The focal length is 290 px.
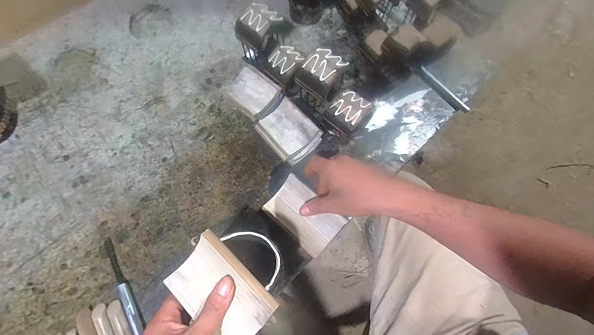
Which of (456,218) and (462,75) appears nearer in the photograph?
(456,218)

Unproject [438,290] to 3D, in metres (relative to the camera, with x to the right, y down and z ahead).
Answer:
(0.222, 0.193, 0.455)

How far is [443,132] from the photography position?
1.020 meters

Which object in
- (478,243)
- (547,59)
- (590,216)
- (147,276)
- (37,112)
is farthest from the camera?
(547,59)

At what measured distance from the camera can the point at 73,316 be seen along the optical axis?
0.392 metres

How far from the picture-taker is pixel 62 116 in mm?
538

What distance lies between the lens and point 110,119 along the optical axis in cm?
53.6

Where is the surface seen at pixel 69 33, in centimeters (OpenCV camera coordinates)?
(-48.6, -28.5, 61.8)

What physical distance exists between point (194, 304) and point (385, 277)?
0.352m

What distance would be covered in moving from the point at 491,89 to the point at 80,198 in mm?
1199

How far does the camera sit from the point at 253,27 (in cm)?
47.2

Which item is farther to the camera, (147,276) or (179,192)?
(179,192)

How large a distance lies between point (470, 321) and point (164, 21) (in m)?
0.790

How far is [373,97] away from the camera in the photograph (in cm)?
56.8

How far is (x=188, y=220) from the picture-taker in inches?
17.95

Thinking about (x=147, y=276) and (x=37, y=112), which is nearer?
(x=147, y=276)

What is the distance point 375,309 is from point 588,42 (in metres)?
1.218

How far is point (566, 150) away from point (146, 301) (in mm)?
1249

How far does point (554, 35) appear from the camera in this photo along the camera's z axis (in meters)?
1.025

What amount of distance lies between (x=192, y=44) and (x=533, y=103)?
108.8cm

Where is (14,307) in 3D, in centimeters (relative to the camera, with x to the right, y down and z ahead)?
(-39.5, 19.5, 40.5)

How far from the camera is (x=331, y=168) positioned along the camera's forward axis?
1.254 ft

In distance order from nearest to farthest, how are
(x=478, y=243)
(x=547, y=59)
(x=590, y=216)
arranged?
(x=478, y=243)
(x=590, y=216)
(x=547, y=59)
